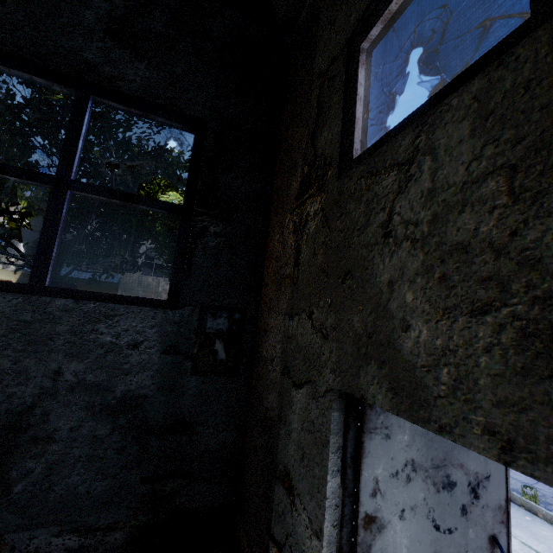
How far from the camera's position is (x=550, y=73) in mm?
977

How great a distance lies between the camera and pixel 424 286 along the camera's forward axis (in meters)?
1.33

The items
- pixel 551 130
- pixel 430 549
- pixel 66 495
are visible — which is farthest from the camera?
pixel 66 495

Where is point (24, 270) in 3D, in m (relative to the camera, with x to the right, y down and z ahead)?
(-17.86, -0.46, 19.61)

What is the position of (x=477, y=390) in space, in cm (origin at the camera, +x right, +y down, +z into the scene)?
(75, 43, 104)

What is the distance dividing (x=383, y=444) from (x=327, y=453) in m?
0.38

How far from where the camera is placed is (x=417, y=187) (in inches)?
57.5

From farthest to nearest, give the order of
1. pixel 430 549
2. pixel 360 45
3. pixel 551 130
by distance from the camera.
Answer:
pixel 360 45, pixel 430 549, pixel 551 130

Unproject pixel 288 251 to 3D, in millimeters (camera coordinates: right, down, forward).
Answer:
(127, -269, 3020)

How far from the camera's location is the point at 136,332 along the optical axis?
3.07 m

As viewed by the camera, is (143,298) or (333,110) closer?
(333,110)

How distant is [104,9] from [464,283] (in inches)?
191

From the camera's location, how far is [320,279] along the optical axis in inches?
89.5

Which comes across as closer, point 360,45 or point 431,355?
point 431,355

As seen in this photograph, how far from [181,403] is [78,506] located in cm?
127

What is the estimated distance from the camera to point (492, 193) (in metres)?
1.10

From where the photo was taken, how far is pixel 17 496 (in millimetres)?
2566

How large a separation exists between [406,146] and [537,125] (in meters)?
0.66

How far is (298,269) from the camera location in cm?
270

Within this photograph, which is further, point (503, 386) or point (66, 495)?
point (66, 495)

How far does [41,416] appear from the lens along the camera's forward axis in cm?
269

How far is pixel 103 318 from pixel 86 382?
26.0 inches

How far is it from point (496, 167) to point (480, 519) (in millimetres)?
2338
